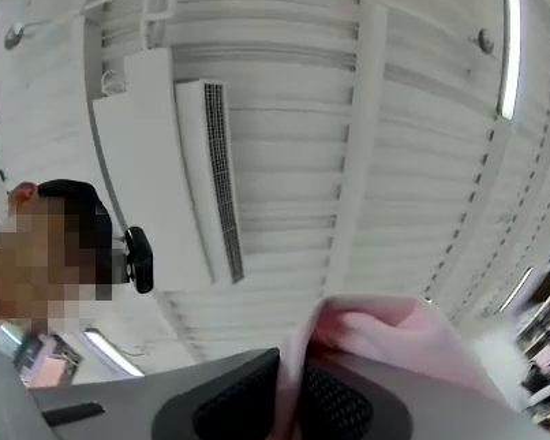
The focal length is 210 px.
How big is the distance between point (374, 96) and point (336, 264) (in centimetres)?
141.5

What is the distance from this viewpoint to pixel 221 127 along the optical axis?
1097 mm

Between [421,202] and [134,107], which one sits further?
[421,202]

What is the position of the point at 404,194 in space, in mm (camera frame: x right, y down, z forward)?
(1220, -256, 1738)

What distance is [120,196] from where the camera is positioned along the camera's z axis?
1.149 metres

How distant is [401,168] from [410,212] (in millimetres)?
511

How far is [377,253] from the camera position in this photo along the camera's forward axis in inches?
80.88

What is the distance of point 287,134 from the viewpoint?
4.646 ft

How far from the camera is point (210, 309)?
2.183 m

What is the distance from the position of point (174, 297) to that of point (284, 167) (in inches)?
69.42

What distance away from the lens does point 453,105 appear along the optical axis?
1353 mm

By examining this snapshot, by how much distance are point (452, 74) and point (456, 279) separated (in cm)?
300.9

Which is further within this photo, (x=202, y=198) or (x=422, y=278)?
(x=422, y=278)

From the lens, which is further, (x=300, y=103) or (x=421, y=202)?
(x=421, y=202)

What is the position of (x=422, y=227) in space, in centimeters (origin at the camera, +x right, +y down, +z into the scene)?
(162.2, 6.1, 195.8)

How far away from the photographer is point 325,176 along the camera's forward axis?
5.223 ft

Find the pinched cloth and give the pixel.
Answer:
(396, 336)

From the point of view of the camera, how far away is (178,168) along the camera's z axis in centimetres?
113.0
